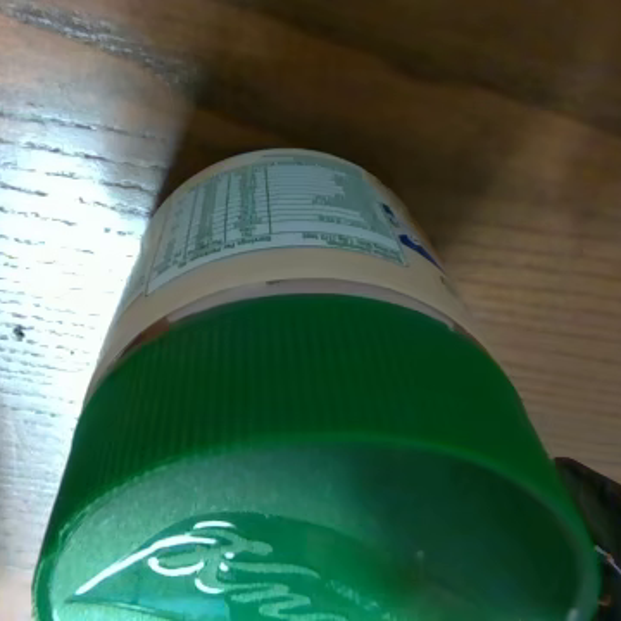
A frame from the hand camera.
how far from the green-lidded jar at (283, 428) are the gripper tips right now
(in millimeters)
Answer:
approximately 47 millimeters
